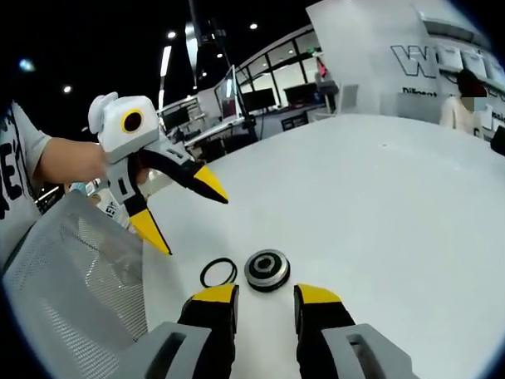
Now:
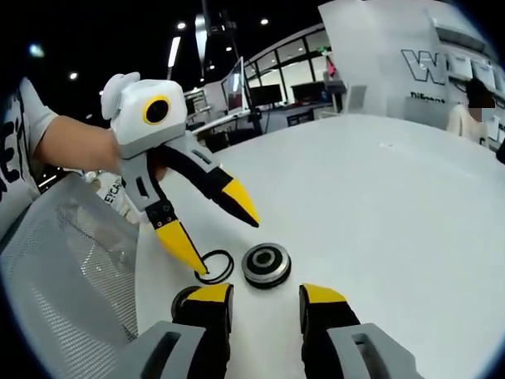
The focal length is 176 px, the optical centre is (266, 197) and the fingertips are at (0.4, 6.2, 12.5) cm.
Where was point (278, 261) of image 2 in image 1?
[278, 266]
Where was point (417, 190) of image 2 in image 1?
[411, 188]
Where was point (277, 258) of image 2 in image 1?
[276, 263]
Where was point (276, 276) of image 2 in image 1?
[276, 280]
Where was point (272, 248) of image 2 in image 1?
[271, 254]
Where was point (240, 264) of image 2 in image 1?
[243, 270]
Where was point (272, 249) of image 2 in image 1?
[272, 255]
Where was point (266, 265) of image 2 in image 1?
[266, 270]
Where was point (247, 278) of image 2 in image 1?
[250, 283]
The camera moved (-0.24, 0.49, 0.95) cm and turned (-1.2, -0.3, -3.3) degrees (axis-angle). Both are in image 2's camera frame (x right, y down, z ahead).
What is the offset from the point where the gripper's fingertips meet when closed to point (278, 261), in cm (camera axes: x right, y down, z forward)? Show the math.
Match in image 1: (278, 266)
Lens distortion: small
Without the rotation = (278, 266) rotated by (1.2, 0.3, 3.3) degrees = (275, 262)
Parallax in x = 275 - 278 = -3 px, too small to triangulate
Estimated depth ~ 13.7 cm
Right of the camera ~ 1.0 cm
Down from the camera ~ 5.2 cm
From the fingertips = (right, down, depth) - fingertips = (1.0, 5.2, 13.7) - (0.4, 6.2, 12.5) = (0.6, -1.0, 1.2) cm
Between the fingers? maybe
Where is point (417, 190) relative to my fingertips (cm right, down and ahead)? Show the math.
Match in image 1: (411, 188)
Lens distortion: too large to triangulate
Estimated depth ~ 19.3 cm
Right of the camera ~ 22.7 cm
Down from the camera ~ -1.1 cm
From the fingertips = (right, down, depth) - fingertips = (22.7, -1.1, 19.3) - (0.4, 6.2, 12.5) = (22.3, -7.3, 6.8) cm
Between the fingers? no
